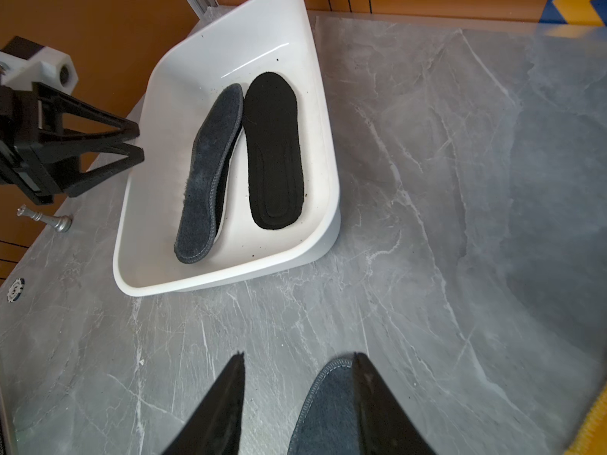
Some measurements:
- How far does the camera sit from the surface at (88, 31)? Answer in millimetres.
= 448
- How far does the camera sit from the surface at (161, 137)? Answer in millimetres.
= 352
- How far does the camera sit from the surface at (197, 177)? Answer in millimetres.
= 328
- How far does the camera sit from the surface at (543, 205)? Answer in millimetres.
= 210
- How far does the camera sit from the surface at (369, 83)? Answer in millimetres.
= 313
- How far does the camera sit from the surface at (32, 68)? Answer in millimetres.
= 228
